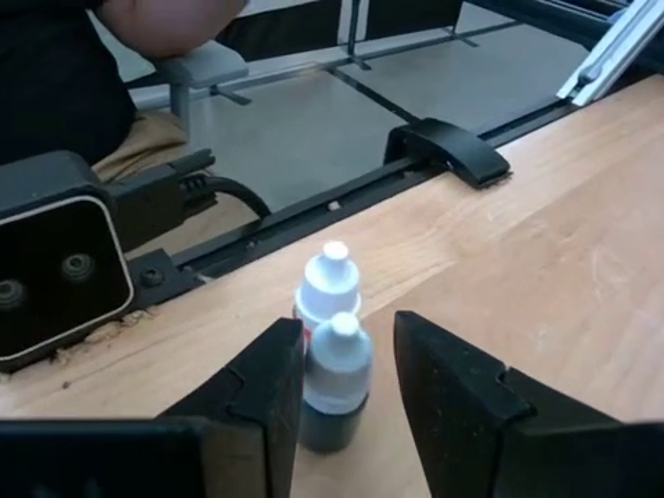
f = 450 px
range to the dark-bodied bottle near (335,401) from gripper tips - 0.02 m
